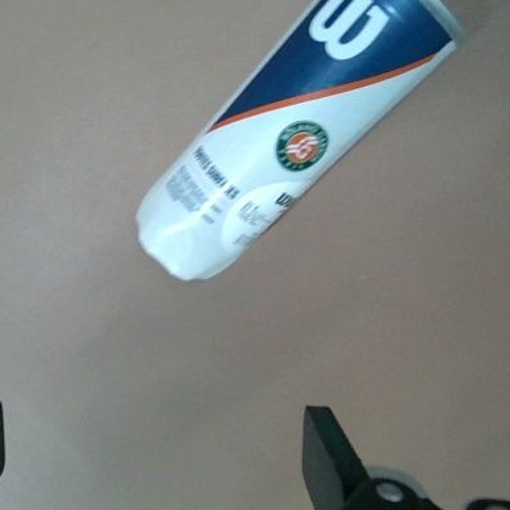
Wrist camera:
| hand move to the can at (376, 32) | Right 4.1 inches, up 6.2 inches, forward 3.9 inches. |
